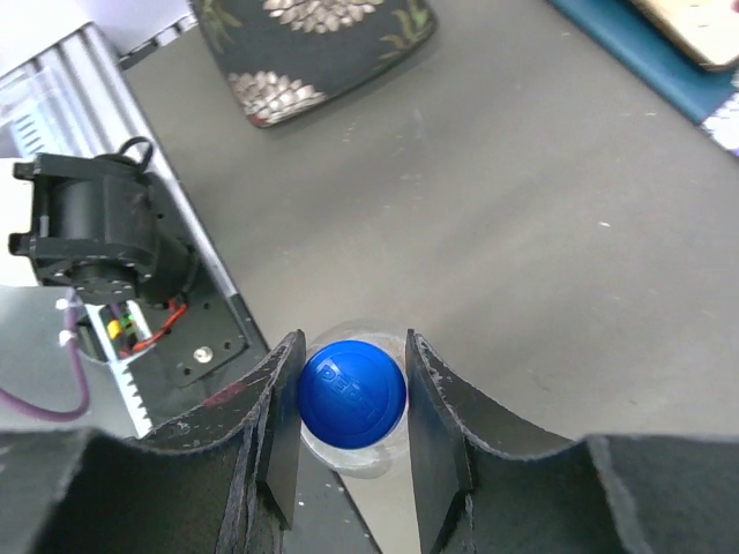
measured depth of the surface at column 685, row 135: 36.8 centimeters
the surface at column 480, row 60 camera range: 41.0 centimeters
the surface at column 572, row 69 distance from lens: 39.5 centimeters
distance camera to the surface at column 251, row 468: 6.8 centimeters
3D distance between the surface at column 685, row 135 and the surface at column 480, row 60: 18.3 centimeters
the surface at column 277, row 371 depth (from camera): 10.7 centimeters
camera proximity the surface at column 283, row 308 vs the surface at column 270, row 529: the surface at column 270, row 529
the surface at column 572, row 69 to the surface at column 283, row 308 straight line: 32.8 centimeters
